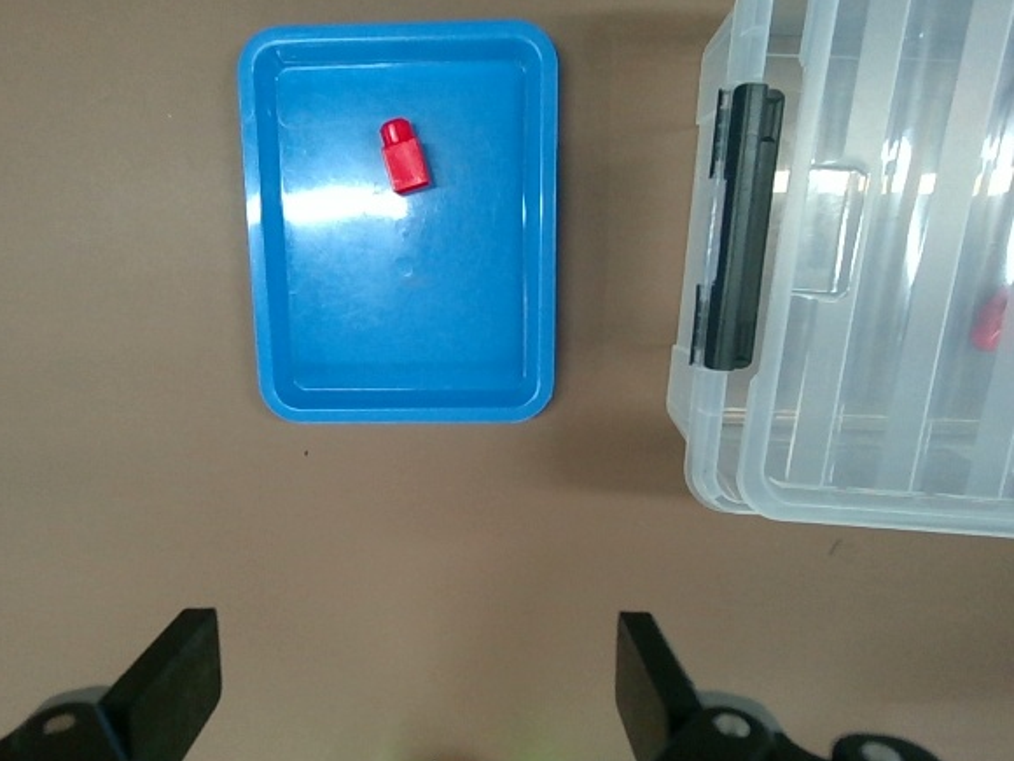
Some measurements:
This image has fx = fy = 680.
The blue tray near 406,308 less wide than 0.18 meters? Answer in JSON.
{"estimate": false}
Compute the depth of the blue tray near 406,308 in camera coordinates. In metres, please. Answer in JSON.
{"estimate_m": 0.620}
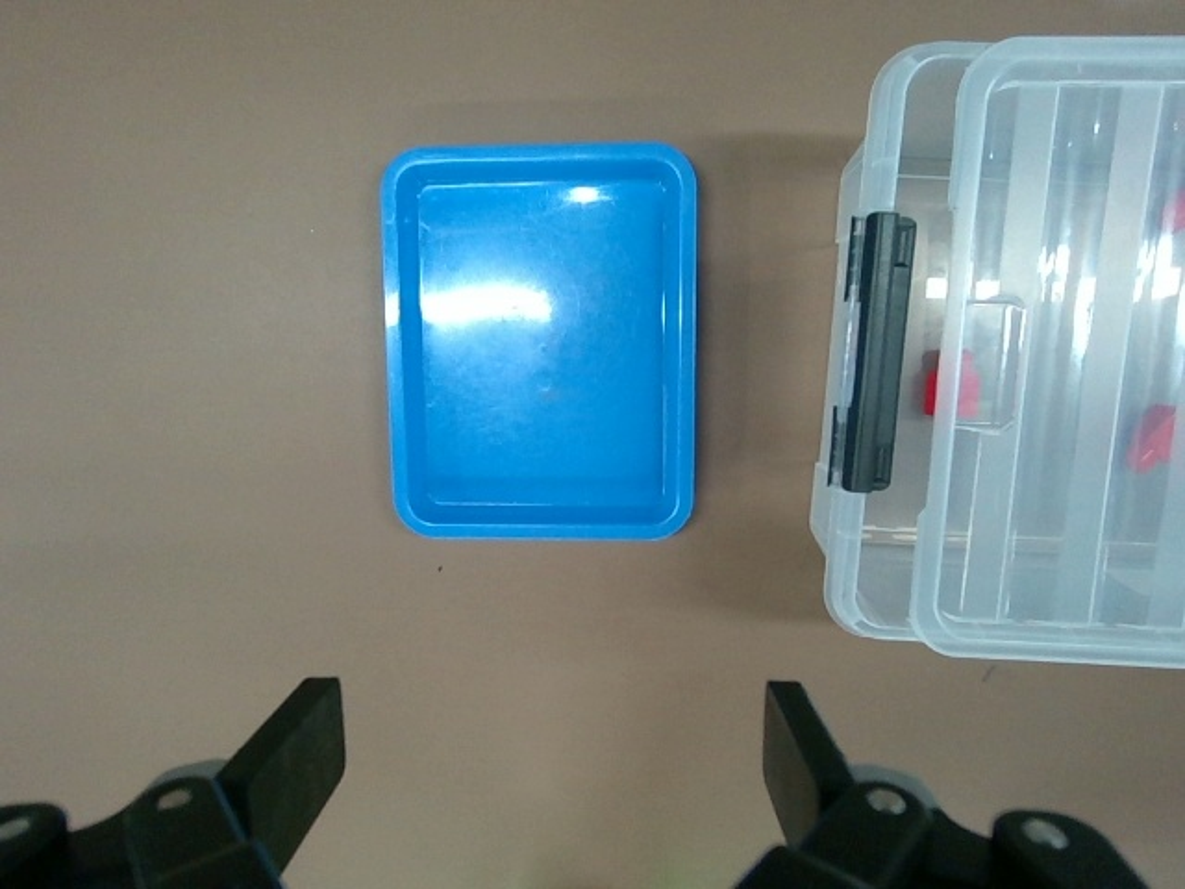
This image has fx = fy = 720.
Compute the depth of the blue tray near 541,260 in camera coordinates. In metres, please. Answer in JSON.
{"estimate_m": 0.627}
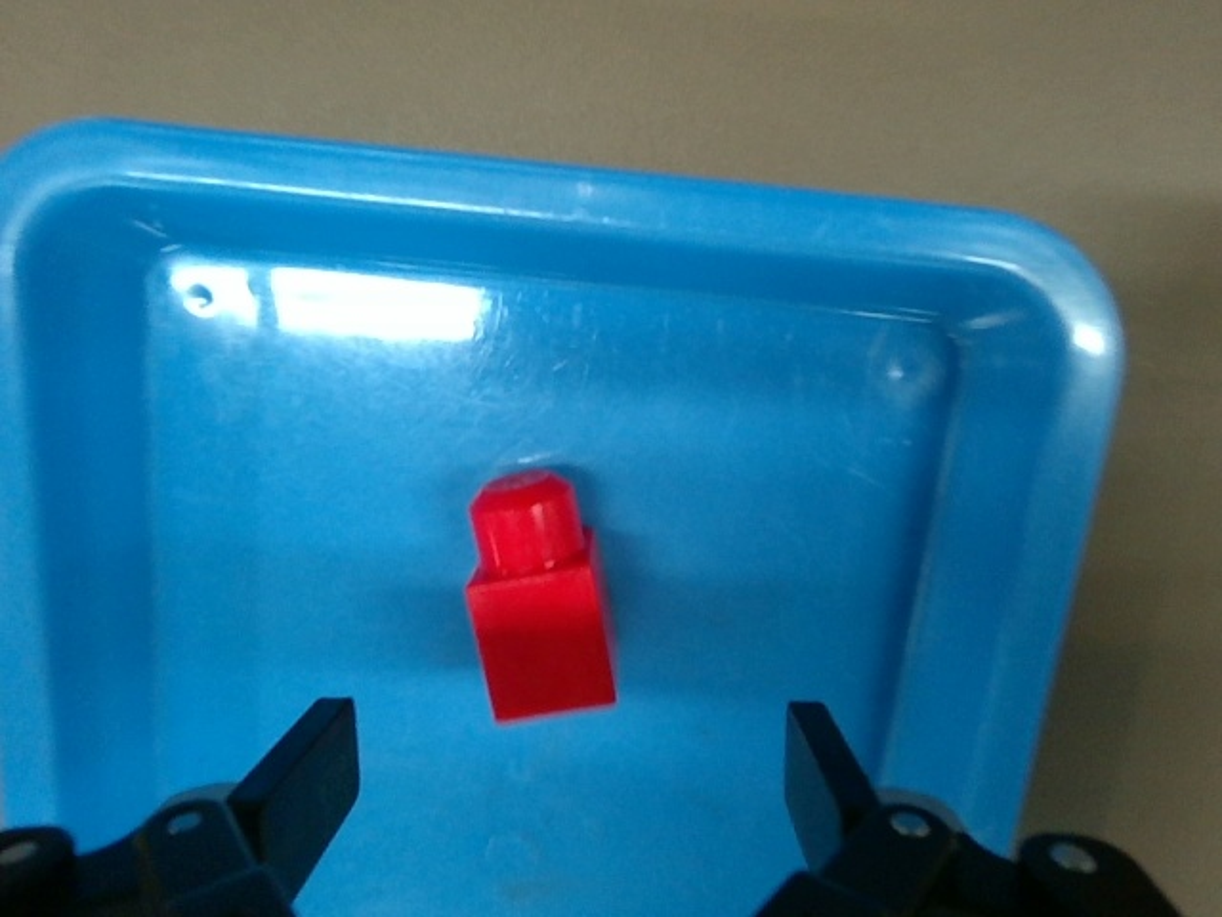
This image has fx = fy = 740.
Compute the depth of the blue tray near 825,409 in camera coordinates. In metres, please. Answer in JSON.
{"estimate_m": 0.198}
